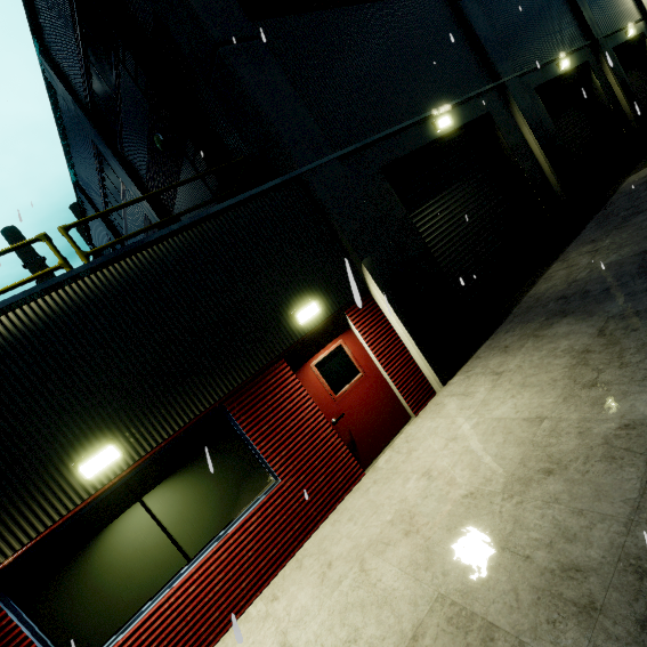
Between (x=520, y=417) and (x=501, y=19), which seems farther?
(x=501, y=19)

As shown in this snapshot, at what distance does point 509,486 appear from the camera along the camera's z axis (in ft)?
12.9

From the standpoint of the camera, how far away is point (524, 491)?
3.76m

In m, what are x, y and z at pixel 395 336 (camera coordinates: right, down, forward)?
(1.42, 0.27, 7.14)

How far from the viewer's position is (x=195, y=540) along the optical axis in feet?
16.3

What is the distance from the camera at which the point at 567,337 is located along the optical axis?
5967mm

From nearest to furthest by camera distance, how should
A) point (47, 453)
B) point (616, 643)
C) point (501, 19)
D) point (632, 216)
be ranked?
point (616, 643) < point (47, 453) < point (632, 216) < point (501, 19)

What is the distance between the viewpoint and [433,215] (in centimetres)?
889

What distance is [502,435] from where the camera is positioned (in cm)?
477

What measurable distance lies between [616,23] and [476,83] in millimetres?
12884

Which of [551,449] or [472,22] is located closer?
[551,449]

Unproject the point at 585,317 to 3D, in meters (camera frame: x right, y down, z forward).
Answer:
(4.51, -0.08, 6.17)

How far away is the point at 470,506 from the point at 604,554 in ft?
4.59

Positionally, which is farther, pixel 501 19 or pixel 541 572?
pixel 501 19

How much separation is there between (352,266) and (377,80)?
187 inches

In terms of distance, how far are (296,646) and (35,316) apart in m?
4.91

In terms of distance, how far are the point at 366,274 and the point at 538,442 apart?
3.95 meters

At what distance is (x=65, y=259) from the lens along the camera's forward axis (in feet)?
18.1

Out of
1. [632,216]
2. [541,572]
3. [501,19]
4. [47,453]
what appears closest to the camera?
[541,572]

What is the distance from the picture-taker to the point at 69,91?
513 inches

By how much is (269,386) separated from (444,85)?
9096 millimetres

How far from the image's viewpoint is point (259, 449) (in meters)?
5.51

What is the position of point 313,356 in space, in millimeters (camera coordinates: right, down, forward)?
(-171, 599, 6375)
